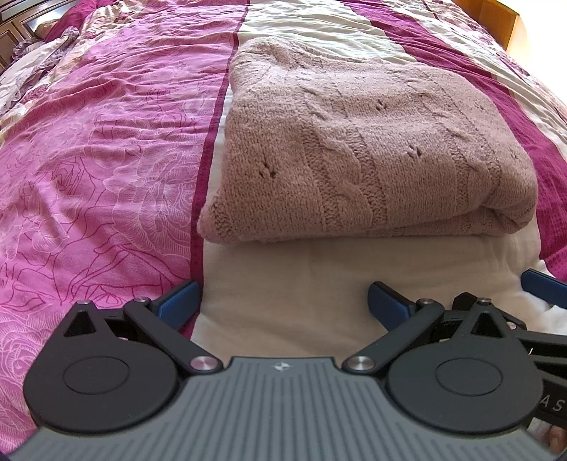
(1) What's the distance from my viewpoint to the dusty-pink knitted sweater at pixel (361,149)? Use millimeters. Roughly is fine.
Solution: 125
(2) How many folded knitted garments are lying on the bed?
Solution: Just one.
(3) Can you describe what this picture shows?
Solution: A folded, cable-knit garment lies on magenta and cream bedding, with a dark gripper with blue pads in the foreground.
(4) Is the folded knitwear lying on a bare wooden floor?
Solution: No, it's on patterned bedding.
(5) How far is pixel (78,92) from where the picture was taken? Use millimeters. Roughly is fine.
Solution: 279
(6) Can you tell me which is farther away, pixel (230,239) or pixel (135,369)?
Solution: pixel (230,239)
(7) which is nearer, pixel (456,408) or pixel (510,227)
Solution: pixel (456,408)
